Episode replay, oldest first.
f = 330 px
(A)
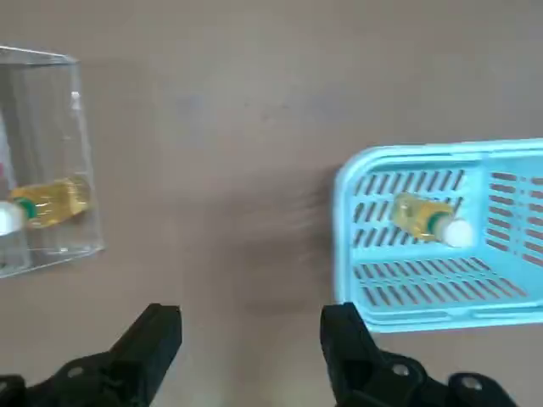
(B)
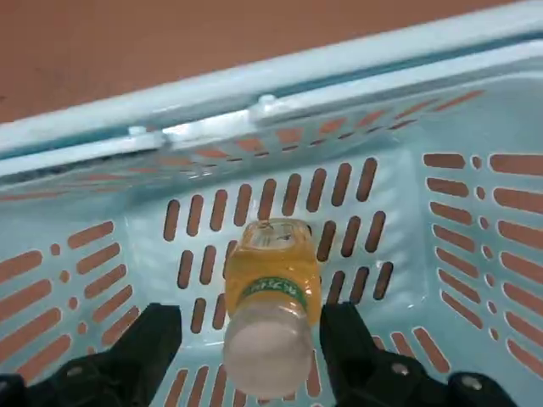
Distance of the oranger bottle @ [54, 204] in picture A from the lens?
46.3 centimetres.
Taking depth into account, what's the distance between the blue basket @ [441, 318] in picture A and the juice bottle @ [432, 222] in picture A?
12.5 centimetres.
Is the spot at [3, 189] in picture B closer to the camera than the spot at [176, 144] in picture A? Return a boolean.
True
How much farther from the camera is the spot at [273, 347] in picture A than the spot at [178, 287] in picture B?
31.5 centimetres.
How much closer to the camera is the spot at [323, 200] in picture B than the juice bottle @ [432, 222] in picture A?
16.0 centimetres.
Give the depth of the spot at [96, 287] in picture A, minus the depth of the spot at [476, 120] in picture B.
40.7 centimetres.
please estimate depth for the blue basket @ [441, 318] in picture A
41.9 centimetres.
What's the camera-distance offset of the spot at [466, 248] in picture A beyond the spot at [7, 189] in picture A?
11.7 centimetres.
